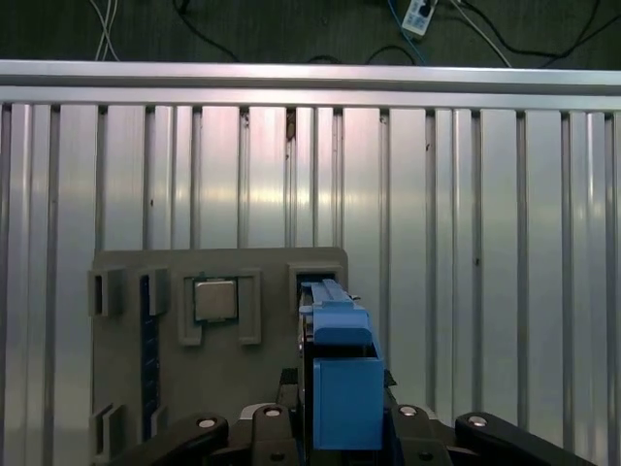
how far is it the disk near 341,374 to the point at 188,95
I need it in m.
Just about 0.289 m.
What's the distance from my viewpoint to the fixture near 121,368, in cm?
About 31.2 cm.
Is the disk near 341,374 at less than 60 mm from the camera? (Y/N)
N
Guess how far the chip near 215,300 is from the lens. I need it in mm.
Close to 306 mm.
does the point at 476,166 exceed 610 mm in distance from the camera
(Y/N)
N
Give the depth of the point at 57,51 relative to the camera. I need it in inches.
Roughly 46.2 in.
